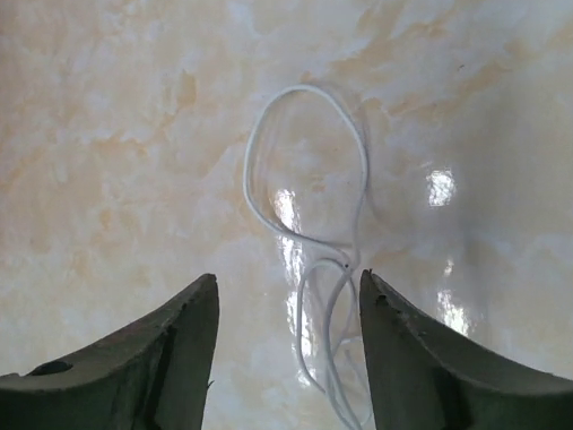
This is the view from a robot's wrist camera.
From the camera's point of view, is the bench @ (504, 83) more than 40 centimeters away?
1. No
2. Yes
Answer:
1
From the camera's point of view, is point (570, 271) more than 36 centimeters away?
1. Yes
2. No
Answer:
2
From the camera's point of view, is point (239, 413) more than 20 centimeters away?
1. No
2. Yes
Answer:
2
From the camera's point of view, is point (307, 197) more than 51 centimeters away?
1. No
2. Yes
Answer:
1
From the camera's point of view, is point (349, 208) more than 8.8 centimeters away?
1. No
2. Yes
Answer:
2
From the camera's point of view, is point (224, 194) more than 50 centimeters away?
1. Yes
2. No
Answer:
2
